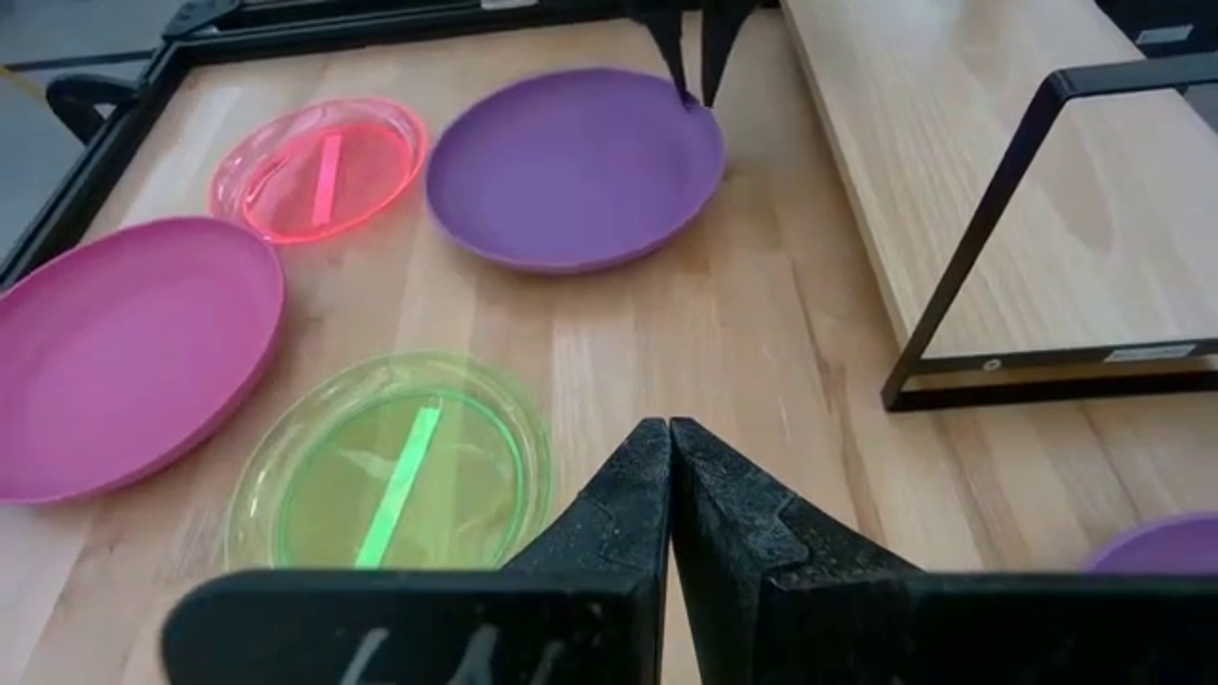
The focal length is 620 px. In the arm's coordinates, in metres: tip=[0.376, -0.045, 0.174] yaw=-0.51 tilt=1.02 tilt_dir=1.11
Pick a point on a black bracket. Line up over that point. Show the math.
Black bracket: at (977, 236)
Spot straight below the gripper: (677, 666)
Offset right in the picture ≈ 0.109 m
Offset up in the picture ≈ 0.104 m
Picture right, in the arm's axes = (cos(yaw), sin(yaw)) = (cos(-0.51), sin(-0.51)) = (0.873, -0.488)
Picture up, in the arm's axes = (-sin(yaw), cos(yaw)) = (0.488, 0.873)
Move = offset right × picture right + offset up × picture up = 0.109 × (0.873, -0.488) + 0.104 × (0.488, 0.873) = (0.146, 0.038) m
New position = tip + move = (0.376, -0.045) + (0.146, 0.038) = (0.522, -0.007) m
Length of the move = √(0.146² + 0.038²) = 0.151 m
Already lined up (within 0.02 m)? 0.151 ≥ 0.02, so no
